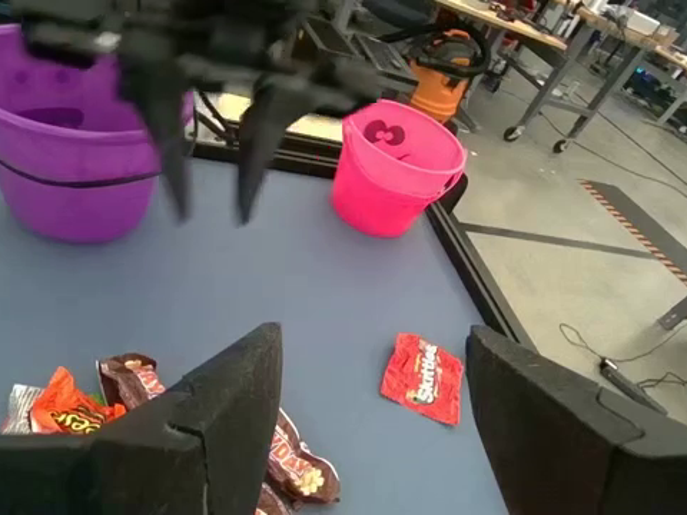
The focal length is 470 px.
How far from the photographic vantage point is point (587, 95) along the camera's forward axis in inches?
158.13

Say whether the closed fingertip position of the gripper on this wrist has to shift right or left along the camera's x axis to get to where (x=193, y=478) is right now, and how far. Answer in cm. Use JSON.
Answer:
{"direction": "left", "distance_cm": 2.6}

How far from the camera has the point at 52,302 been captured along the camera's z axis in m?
0.348

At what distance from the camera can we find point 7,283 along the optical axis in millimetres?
345

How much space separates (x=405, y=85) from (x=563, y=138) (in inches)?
95.04

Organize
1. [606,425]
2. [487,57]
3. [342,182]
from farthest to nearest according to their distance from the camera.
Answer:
[487,57]
[342,182]
[606,425]

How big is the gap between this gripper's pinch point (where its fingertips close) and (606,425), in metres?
0.054

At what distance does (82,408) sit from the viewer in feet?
0.905

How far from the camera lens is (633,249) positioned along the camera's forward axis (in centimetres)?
295.0

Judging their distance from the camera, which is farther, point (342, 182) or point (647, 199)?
point (647, 199)

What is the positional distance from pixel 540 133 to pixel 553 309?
2.388 metres

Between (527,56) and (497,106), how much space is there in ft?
1.755

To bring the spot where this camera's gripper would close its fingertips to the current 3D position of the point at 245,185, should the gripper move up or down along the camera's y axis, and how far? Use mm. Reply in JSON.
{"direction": "up", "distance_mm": 58}

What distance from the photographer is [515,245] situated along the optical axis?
2.449 meters

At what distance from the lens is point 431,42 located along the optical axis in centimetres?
304.9

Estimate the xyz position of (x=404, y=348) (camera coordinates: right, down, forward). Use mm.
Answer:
(57, 85, 434)

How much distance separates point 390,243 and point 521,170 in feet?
9.767

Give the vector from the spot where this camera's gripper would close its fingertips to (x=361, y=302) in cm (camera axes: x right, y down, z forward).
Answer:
(1.0, 2.7, 36.8)

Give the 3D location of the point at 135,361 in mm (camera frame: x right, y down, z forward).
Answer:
(-148, 73, 323)

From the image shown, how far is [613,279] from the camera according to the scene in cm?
256.3

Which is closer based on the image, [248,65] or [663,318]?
[248,65]

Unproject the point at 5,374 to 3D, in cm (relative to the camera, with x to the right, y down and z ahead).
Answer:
(-22.5, 7.7, 29.9)

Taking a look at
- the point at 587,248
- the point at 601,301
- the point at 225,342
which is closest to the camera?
the point at 225,342

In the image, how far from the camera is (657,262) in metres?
2.959

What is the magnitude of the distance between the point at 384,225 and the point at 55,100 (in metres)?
0.355

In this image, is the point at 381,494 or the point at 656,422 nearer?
the point at 656,422

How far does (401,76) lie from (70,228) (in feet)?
6.604
